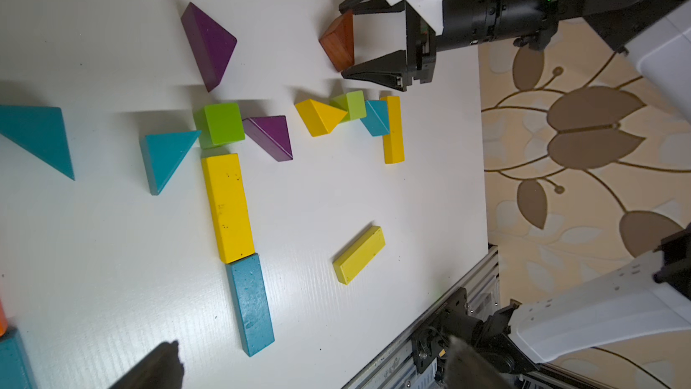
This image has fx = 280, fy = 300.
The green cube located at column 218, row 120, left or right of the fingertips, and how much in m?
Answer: Left by 0.077 meters
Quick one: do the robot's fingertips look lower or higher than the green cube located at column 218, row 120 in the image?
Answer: Lower
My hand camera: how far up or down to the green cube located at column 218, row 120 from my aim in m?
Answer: Up by 0.038 meters
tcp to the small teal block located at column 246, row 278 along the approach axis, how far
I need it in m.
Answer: 0.141 meters
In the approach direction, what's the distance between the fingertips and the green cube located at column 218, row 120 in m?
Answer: 0.167 meters
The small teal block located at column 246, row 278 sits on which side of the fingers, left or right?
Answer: Left
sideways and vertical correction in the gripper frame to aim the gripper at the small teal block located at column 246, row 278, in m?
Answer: Left by 0.063 meters, down by 0.094 meters
